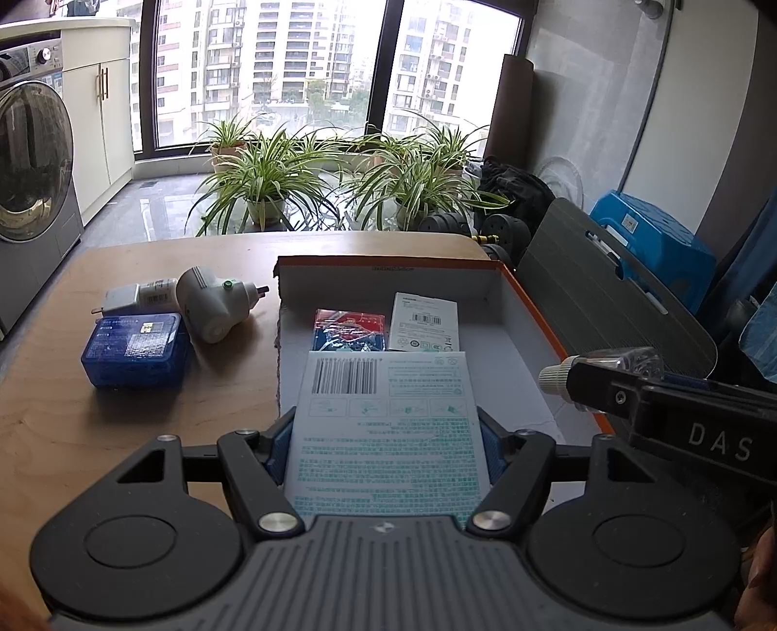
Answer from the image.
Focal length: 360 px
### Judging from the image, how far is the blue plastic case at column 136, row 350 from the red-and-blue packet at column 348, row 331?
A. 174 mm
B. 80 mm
A

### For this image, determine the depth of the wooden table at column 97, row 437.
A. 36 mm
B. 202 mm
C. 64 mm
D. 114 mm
B

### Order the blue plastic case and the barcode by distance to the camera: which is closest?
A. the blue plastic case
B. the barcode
B

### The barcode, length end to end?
25 mm.

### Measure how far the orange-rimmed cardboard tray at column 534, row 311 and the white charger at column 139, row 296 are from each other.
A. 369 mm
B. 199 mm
A

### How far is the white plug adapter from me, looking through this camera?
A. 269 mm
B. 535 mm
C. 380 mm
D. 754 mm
A

